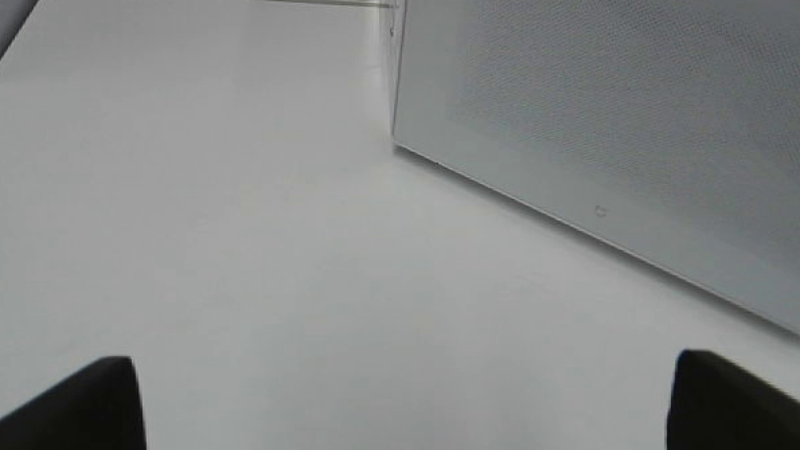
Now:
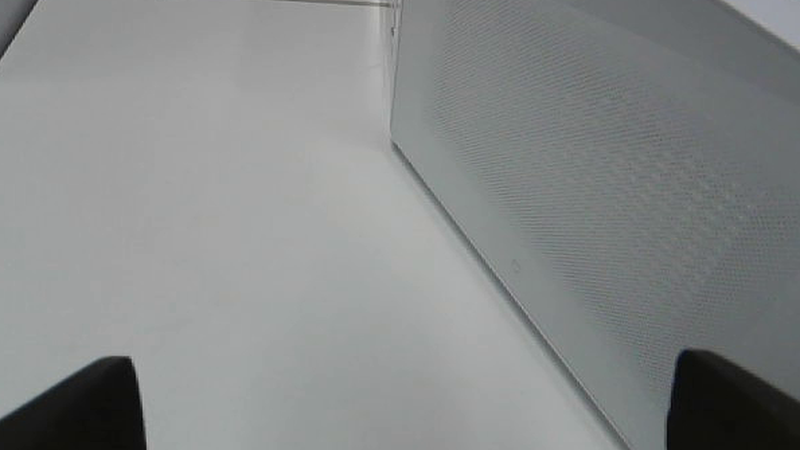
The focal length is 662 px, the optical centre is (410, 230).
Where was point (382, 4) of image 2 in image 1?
[381, 5]
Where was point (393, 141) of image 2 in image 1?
[397, 145]
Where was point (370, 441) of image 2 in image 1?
[367, 441]
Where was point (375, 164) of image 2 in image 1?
[373, 165]
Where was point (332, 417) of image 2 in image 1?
[330, 417]
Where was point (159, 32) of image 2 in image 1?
[158, 33]
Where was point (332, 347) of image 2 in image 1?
[330, 347]
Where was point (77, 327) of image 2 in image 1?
[76, 327]
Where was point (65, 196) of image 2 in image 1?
[64, 197]
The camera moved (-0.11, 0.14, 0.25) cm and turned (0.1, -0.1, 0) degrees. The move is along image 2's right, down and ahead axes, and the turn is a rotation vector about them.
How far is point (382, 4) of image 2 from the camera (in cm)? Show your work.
Same point in image 1: (381, 5)
Lens distortion: small
With the camera's turn undone = (381, 5) rotated by (-0.1, 0.1, 0) degrees = (382, 6)
Disparity in y = 6 − 4 = 2 px, too small to triangulate
Depth by eye ≈ 68.3 cm
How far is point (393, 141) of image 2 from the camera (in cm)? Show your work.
Same point in image 1: (397, 145)
Lens distortion: small
With the camera's turn undone = (397, 145) rotated by (-0.1, 0.1, 0) degrees = (398, 146)
Disparity in x = 398 − 393 = 5 px, too small to triangulate
Depth by eye ≈ 54.2 cm
